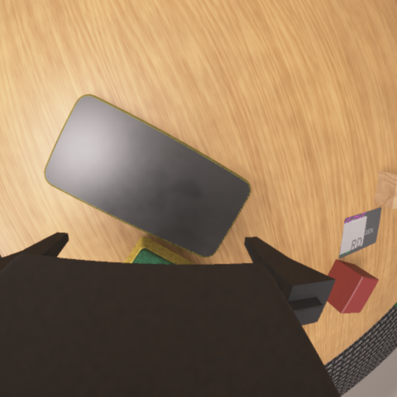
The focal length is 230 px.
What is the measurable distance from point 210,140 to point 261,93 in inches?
2.50

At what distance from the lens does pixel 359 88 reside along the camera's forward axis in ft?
0.686

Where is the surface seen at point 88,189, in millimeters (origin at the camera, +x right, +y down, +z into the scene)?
(-81, -6, 160)

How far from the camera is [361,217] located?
0.249 metres

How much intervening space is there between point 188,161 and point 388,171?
0.285 meters

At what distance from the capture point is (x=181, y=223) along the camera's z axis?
183 millimetres

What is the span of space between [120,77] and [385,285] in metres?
0.509

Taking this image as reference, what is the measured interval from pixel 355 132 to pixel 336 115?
3.7 centimetres

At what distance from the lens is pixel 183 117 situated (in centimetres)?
17.3

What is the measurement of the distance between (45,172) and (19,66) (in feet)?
0.313

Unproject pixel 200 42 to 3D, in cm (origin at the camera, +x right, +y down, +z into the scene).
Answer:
(0.4, -12.7, 16.2)

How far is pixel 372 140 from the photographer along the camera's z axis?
0.229 metres

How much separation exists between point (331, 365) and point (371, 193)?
2682 millimetres

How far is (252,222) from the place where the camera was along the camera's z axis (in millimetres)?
209

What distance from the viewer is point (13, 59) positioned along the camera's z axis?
0.411 ft

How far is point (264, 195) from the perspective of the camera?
0.674ft

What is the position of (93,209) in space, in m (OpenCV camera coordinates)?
(-0.083, 0.009, 0.172)

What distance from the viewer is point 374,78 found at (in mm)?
213
